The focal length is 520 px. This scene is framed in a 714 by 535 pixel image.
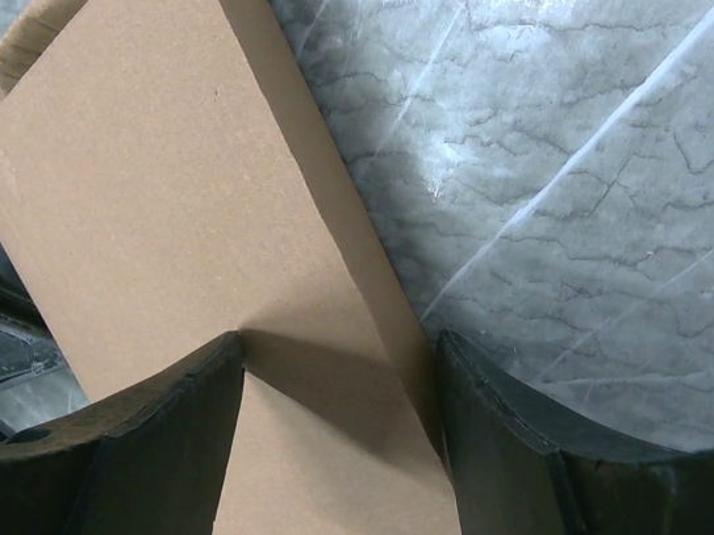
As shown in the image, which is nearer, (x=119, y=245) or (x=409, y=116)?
(x=409, y=116)

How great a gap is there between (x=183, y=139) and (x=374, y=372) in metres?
0.076

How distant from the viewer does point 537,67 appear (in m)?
0.116

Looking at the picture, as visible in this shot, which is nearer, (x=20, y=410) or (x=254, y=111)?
(x=254, y=111)

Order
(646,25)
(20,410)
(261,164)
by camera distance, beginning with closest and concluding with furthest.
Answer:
1. (646,25)
2. (261,164)
3. (20,410)

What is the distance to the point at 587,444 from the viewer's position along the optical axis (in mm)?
70

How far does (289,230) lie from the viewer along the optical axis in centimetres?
12.7

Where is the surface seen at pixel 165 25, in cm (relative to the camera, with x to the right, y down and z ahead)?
(-4.6, -5.7, 12.3)

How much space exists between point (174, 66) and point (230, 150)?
0.025m

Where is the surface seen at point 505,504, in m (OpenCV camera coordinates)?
(0.023, 0.037, 0.079)

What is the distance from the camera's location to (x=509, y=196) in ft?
0.421

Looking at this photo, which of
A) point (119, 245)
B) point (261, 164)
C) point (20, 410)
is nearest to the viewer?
point (261, 164)

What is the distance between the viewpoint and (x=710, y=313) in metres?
0.114

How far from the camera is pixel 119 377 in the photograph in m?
0.184

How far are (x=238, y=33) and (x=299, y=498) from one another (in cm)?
13.0

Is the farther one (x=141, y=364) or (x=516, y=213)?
(x=141, y=364)

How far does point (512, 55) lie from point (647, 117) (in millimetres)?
32

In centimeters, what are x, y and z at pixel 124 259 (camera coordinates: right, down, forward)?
(-7.3, -0.2, 16.1)

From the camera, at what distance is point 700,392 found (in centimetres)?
12.1

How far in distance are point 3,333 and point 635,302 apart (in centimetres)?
22.6

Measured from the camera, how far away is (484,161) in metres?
0.128

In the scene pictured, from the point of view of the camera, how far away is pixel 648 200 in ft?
0.372

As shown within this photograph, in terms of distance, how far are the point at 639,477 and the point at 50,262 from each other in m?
0.193
